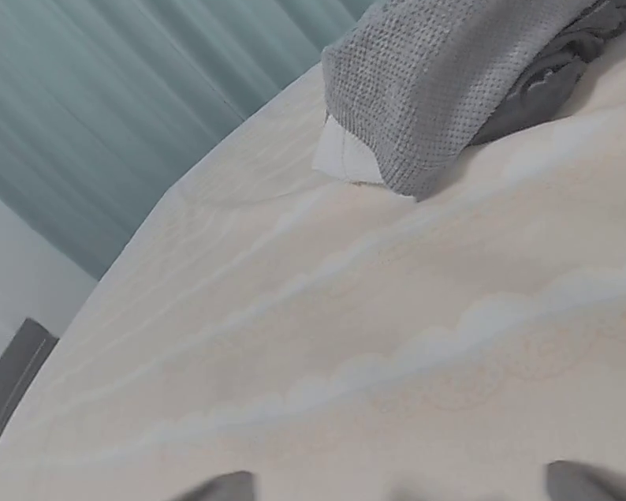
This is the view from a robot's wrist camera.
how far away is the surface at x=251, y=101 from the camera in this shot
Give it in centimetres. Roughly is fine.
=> 162 centimetres.
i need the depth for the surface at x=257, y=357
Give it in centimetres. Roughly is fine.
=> 21 centimetres.
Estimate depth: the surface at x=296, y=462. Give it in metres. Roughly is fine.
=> 0.14 metres.
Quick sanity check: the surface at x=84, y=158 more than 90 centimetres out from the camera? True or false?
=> True.
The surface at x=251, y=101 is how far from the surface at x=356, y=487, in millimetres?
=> 1667 millimetres.
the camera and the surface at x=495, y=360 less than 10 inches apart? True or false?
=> True.
